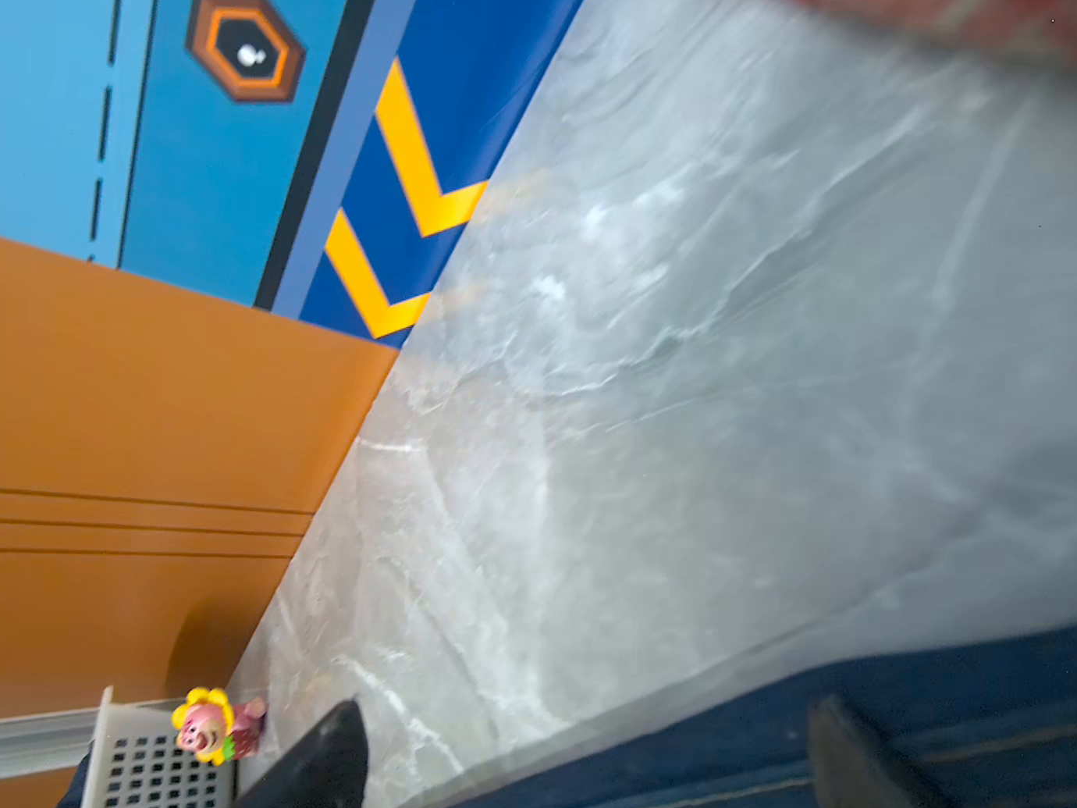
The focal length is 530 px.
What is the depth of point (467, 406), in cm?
25.3
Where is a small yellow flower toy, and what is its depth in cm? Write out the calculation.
Position in the image: (218, 726)
Opposite edges: (173, 716), (259, 736)
Size in pixels = sqrt((259 - 173)**2 + (736 - 716)**2) = 88 px
Physical size ~ 7.0 cm
Depth = focal length * physical size / size in pixels = 530 * 7.0 / 88 = 42.2 cm
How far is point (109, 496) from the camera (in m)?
0.398
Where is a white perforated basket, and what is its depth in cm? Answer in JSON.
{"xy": [155, 795], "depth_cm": 43.1}
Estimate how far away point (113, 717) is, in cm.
44.2
